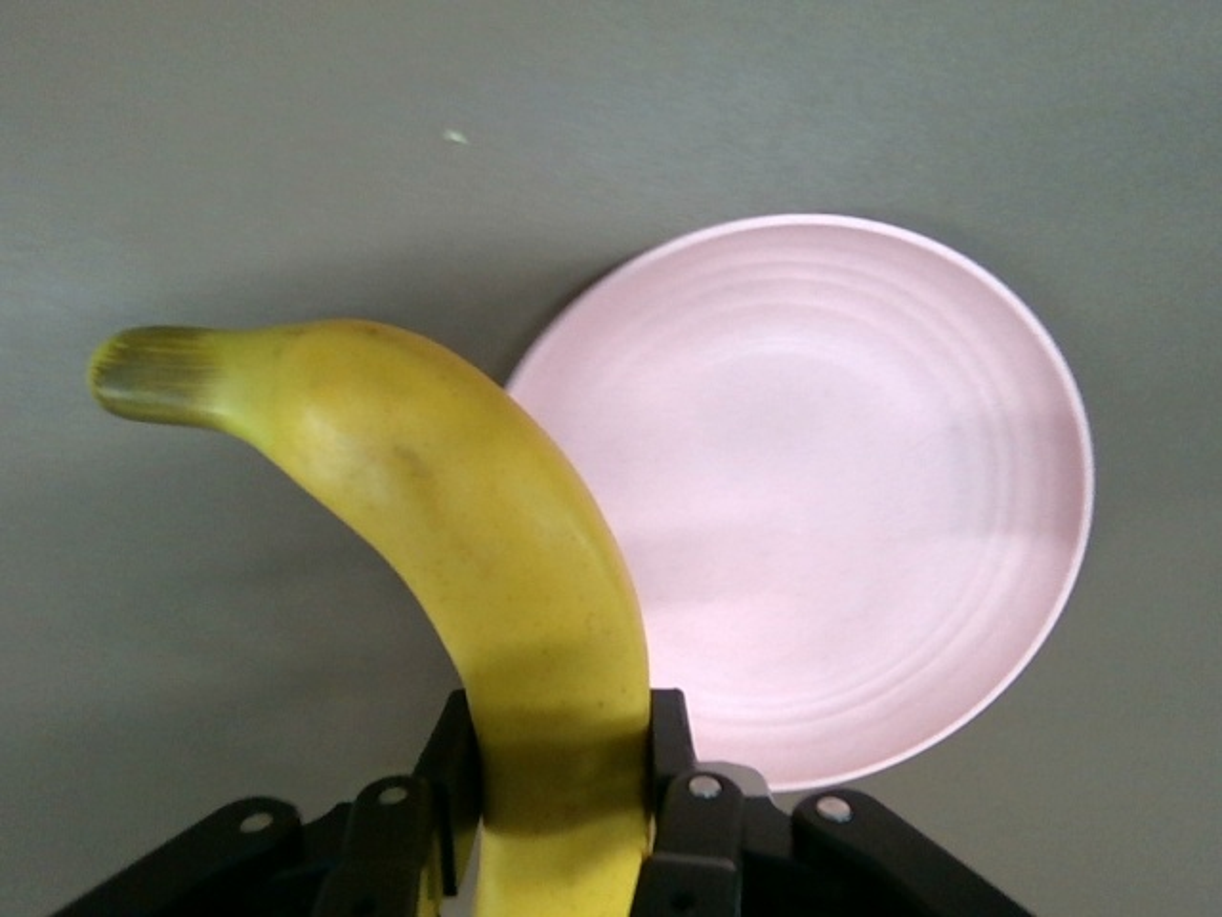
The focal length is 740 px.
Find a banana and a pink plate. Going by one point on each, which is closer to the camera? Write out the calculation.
Banana: at (401, 438), depth ≈ 12.0 cm
Pink plate: at (821, 425), depth ≈ 25.0 cm
Compare the depths: 12.0 < 25.0
Answer: banana
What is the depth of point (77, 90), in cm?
22.4
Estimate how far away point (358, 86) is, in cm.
22.5
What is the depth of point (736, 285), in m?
0.235
